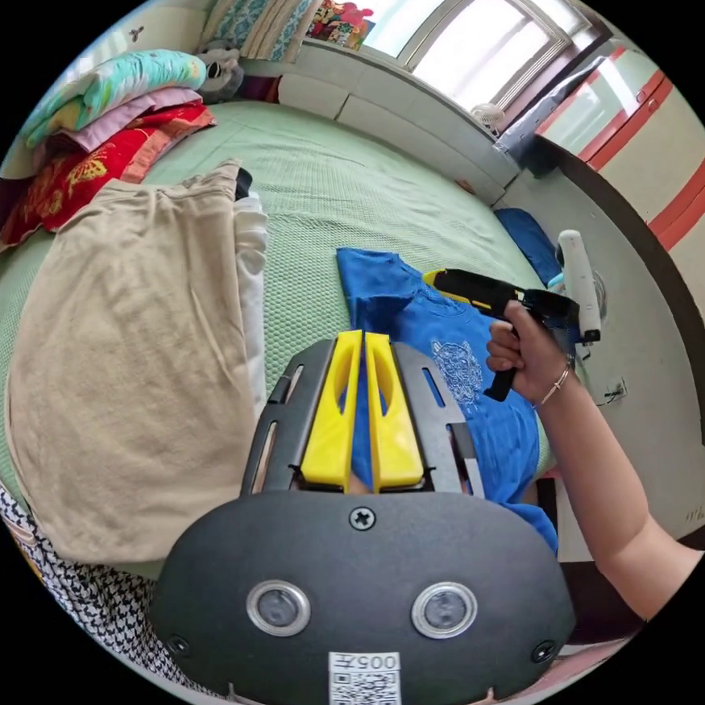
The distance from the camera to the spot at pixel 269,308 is 30.5 centimetres.
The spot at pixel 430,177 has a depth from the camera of 109.5 centimetres.
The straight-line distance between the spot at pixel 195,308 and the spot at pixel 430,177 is 151.7 centimetres.
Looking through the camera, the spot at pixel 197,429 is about 17.3 centimetres away.
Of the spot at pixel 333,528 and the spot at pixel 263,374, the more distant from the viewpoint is the spot at pixel 263,374.
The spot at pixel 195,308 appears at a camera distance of 18.8 centimetres.
